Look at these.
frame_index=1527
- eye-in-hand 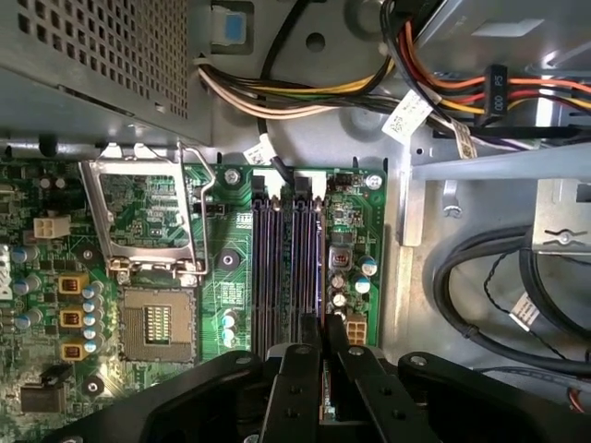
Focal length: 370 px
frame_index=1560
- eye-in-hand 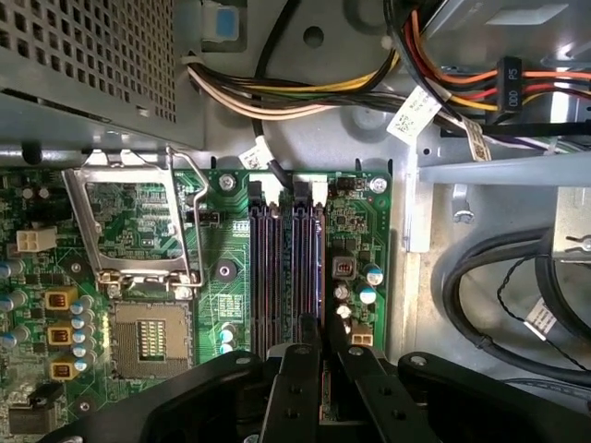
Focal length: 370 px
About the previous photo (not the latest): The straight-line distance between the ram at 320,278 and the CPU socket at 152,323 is 9 centimeters.
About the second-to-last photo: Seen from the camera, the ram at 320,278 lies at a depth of 18 centimeters.
